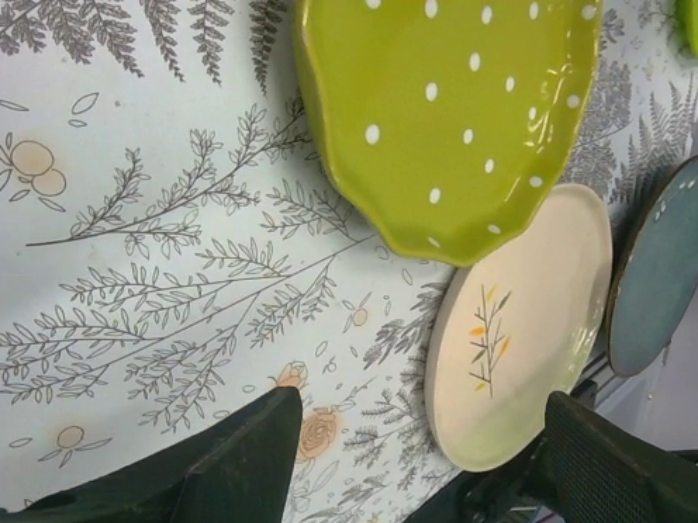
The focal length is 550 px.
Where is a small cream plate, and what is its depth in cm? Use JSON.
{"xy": [521, 315], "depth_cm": 37.6}
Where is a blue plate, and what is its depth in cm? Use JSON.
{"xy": [664, 253], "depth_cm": 51.8}
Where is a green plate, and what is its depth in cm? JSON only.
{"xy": [445, 99], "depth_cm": 24.7}
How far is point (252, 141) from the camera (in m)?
0.20
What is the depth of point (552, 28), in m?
0.28
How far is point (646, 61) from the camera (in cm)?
39.5
